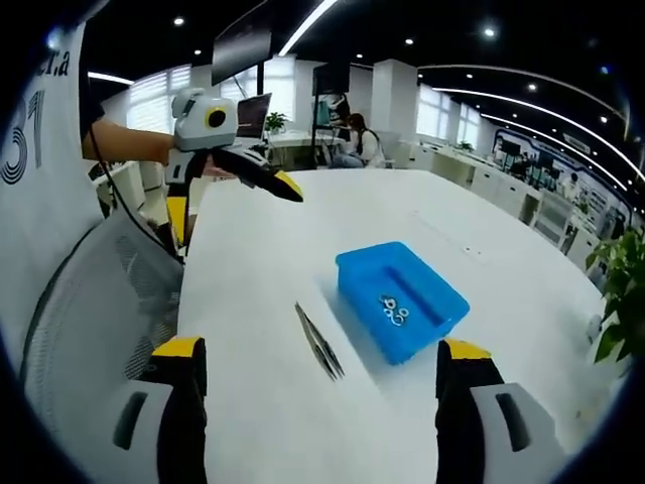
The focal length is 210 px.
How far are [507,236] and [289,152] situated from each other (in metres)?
2.40

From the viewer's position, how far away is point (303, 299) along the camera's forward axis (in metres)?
0.29

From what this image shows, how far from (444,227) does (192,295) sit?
59.3cm

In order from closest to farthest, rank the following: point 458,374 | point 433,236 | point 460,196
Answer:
point 458,374 < point 433,236 < point 460,196

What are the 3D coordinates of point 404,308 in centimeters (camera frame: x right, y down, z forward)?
(11.6, 8.8, 28.5)

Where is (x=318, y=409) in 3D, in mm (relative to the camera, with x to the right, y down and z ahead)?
(-5, 163, 168)

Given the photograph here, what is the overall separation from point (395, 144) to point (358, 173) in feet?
5.88

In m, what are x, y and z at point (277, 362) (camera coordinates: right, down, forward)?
(-0.052, 0.129, 0.211)

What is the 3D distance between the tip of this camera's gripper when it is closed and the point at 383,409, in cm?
12.7

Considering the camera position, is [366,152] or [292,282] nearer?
[292,282]

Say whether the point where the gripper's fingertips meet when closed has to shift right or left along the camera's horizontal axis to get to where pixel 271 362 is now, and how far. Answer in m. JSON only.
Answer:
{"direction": "left", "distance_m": 0.063}

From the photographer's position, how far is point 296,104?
351.8 centimetres

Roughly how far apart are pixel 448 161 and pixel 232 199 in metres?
3.08

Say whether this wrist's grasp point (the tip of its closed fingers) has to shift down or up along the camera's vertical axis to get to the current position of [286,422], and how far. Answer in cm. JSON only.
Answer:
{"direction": "down", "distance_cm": 10.9}

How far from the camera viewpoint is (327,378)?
199 millimetres

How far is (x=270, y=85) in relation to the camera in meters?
3.17

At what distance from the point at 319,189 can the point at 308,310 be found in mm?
492

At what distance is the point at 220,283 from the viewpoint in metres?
0.31

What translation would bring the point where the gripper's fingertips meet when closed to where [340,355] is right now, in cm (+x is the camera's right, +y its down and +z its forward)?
(1.5, 6.3, 9.9)

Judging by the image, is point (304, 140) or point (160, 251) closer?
point (160, 251)

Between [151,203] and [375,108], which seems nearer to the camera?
[151,203]

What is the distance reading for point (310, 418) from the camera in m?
0.16

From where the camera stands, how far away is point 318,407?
170 mm

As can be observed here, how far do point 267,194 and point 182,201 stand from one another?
0.45 metres

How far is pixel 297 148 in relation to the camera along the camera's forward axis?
2343mm

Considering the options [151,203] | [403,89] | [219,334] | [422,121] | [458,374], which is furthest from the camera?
[422,121]

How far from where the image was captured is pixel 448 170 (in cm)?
263.4
